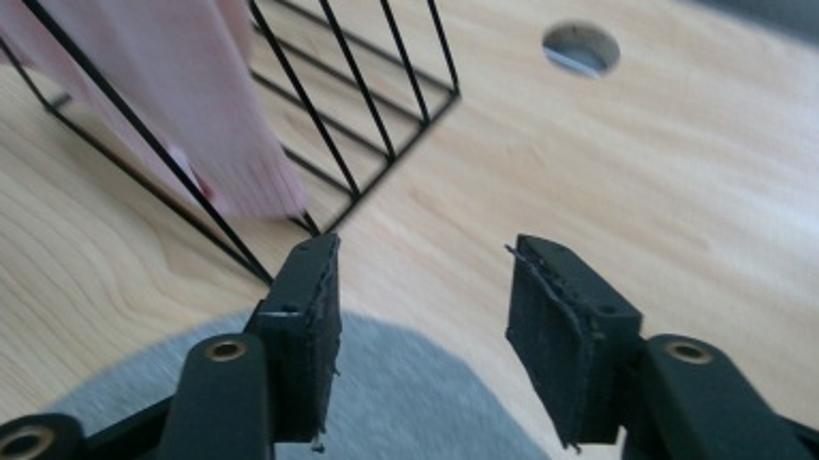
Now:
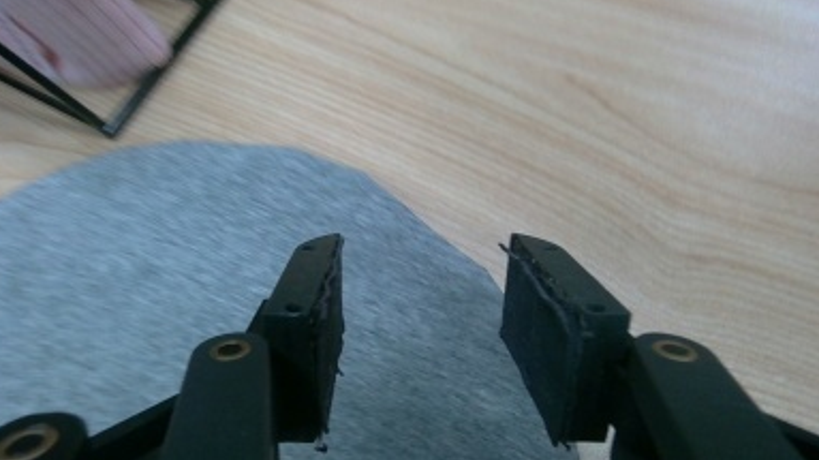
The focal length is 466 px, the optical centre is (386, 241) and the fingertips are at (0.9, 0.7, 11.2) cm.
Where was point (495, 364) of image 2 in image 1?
out of view
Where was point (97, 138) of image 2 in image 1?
[263, 288]
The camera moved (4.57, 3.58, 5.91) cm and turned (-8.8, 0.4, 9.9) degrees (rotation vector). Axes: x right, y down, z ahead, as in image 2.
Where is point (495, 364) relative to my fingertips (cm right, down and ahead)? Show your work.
In image 1: out of view, so can't triangulate
Depth by eye ≈ 12.4 cm
Right of the camera = (x - centre x) * depth / focal length = (495 - 386) * 12.4 / 466 = 2.9 cm
Down from the camera = (y - centre y) * depth / focal length = (364 - 241) * 12.4 / 466 = 3.3 cm
From the fingertips = (right, down, depth) - fingertips = (2.9, 3.3, 12.4) - (0.9, 0.7, 11.2) = (2.0, 2.6, 1.2) cm
Between the fingers? no
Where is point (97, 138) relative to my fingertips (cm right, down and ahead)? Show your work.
In image 1: (263, 288)
Lens distortion: small
With the camera's turn undone = (263, 288) rotated by (8.8, -0.4, -9.9) degrees = (264, 237)
Disparity in x = 264 - 97 = 167 px
Pixels from centre = 264 - 386 = -122 px
Depth = (focal length * move right - pixels from centre * move ahead) / disparity = (466 * 4.57 - (-122) * 5.91) / 167 = (2129.62 - (-721.02)) / 167 = 2850.64 / 167 = 17.1 cm
Right of the camera = (x - centre x) * depth / focal length = (97 - 386) * 17.1 / 466 = -10.6 cm
Down from the camera = (y - centre y) * depth / focal length = (138 - 241) * 17.1 / 466 = -3.8 cm
From the fingertips = (right, down, depth) - fingertips = (-10.6, -3.8, 17.1) - (0.9, 0.7, 11.2) = (-11.5, -4.5, 5.9) cm
Between the fingers? no
